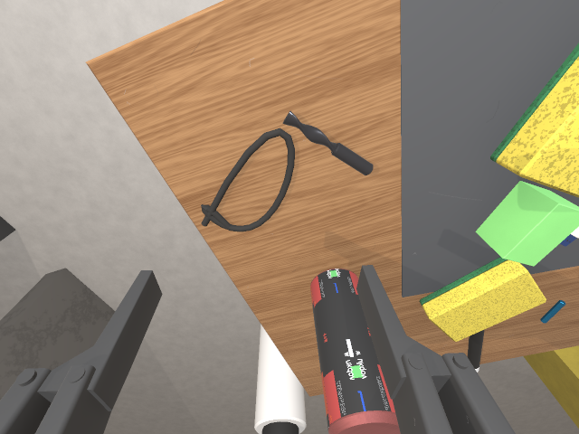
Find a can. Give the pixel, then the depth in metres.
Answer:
(348, 359), 0.196 metres

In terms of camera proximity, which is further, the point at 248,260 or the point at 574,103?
the point at 248,260

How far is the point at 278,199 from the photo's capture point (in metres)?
0.223

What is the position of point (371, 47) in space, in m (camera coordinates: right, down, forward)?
(0.052, -0.107, 0.169)

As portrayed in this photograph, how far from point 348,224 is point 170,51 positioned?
18.8 centimetres

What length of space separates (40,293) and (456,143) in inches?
63.43

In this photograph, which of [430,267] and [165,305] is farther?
[165,305]

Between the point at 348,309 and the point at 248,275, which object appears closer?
the point at 348,309

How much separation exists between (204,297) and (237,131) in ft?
4.668

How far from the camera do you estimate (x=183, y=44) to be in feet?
0.541

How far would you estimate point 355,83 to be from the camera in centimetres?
18.1

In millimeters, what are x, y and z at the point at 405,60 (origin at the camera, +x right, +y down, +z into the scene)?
(75, -102, 173)

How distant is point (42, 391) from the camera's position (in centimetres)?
8.1

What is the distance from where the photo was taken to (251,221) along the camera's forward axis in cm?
24.1

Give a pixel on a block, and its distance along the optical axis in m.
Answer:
[529,223], 0.210 m

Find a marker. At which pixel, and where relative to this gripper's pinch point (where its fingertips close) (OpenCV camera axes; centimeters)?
(475, 349), offset (25.8, 14.3, 22.2)

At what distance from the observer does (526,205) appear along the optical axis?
0.215 m

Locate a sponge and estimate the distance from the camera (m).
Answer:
(482,298), 0.272 m

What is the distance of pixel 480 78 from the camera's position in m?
0.181

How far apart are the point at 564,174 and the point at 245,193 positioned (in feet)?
0.759

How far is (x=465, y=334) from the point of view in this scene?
0.308 meters
